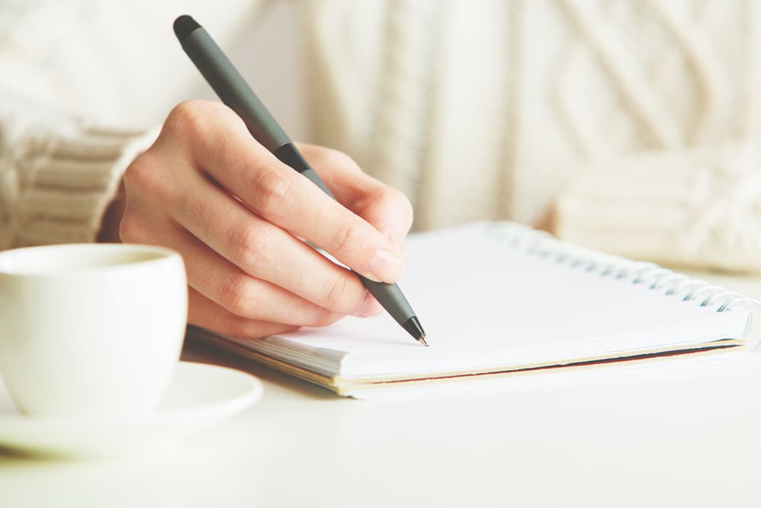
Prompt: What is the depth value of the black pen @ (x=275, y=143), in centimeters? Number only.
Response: 41.2

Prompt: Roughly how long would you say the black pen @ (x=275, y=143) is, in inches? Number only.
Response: 5.3

